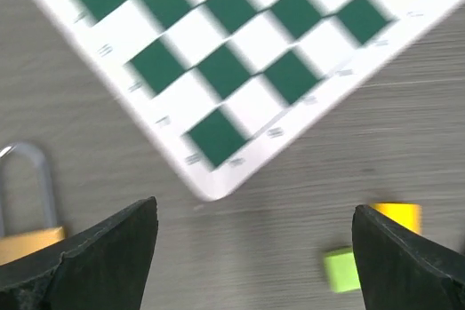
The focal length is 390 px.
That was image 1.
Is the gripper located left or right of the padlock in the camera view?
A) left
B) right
B) right
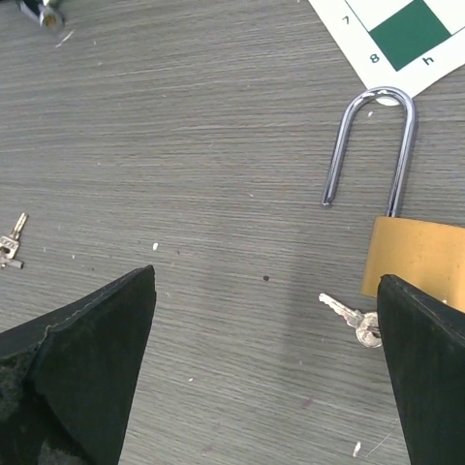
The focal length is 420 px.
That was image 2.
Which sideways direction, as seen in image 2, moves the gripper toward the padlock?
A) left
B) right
B) right
